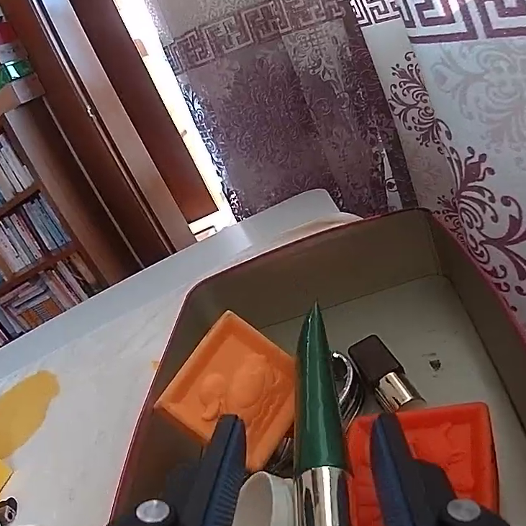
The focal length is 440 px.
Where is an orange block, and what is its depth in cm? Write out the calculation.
Position in the image: (236, 373)
Endpoints: (203, 443), (275, 344)
Apparent size = √((275 - 203)² + (443 - 344)²) = 122 px
Physical size ≈ 5.5 cm
Distance from the camera = focal length × physical size / apparent size = 440 × 5.5 / 122 = 19.8 cm
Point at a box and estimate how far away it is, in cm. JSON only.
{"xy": [392, 275], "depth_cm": 31.0}
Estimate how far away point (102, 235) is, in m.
1.435
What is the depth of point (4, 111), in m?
1.062
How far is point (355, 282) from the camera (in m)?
0.314
